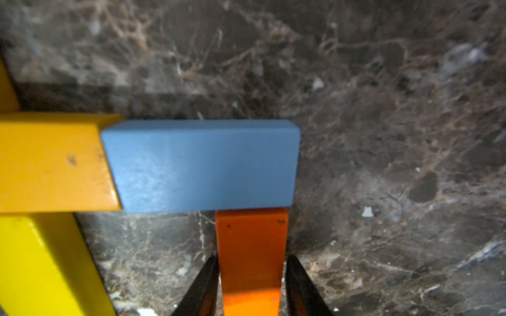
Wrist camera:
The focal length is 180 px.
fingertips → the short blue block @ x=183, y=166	0.065 meters
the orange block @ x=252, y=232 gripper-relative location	0.000 meters to the right, then 0.029 meters up, then 0.008 meters back
